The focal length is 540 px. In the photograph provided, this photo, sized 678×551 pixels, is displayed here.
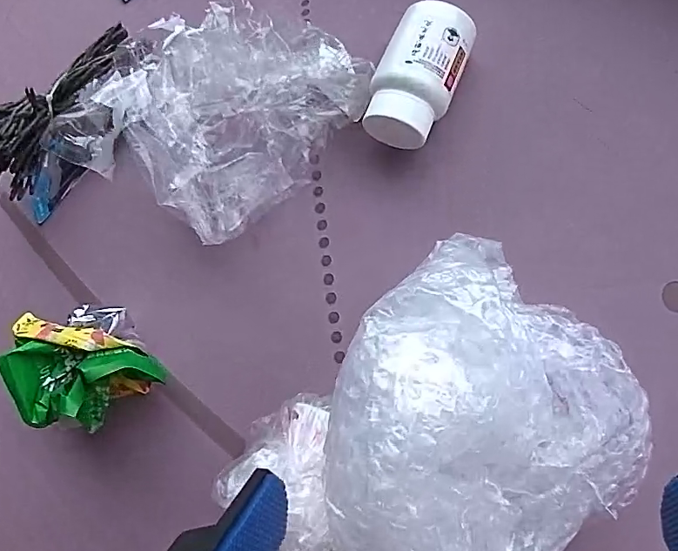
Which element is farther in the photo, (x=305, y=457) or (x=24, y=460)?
(x=24, y=460)

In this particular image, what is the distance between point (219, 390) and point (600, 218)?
230mm

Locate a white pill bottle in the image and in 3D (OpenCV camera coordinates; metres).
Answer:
[419, 73], at (0.037, -0.107, 0.266)

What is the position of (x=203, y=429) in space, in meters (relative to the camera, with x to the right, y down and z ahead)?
(-0.082, 0.086, 0.295)

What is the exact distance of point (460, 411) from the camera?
0.162 m

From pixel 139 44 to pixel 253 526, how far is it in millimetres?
277

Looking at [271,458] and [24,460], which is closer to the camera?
[271,458]

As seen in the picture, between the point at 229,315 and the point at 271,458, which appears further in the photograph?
the point at 229,315

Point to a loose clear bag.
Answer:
[240,117]

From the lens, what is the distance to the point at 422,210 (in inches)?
11.26

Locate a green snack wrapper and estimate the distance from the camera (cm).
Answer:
(75,369), 28.0 cm

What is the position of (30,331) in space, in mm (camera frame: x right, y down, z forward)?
(-191, 26, 284)

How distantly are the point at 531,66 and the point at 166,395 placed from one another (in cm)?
29.4

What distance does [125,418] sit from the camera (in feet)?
1.038

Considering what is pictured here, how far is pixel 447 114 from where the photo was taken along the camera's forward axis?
0.297m

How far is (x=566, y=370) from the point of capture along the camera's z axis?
0.546ft

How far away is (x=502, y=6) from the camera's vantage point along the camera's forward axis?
1.014 ft

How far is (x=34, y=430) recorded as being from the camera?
13.58 inches

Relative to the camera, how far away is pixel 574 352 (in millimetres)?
169

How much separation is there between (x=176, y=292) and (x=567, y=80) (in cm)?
26.8
